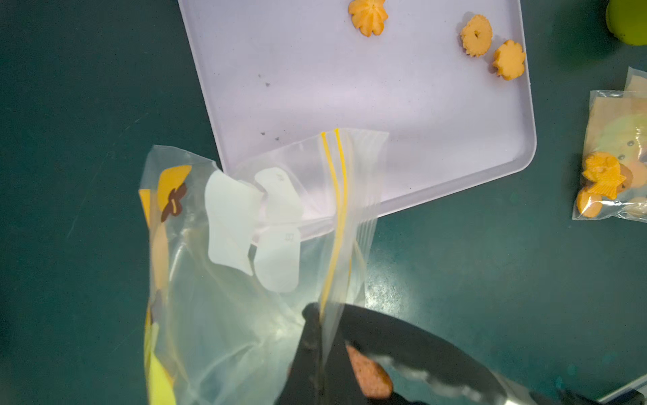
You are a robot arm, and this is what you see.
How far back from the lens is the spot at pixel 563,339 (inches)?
It's about 13.2 in away.
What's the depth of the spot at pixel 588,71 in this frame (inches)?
The camera is 12.6 in from the spot at pixel 588,71.
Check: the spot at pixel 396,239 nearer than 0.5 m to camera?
yes
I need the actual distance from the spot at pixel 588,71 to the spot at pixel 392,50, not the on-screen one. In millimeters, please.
My estimate is 307 mm.
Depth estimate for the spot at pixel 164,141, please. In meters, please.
That's 0.210 m.
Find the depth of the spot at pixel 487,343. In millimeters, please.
I'd say 306 mm.
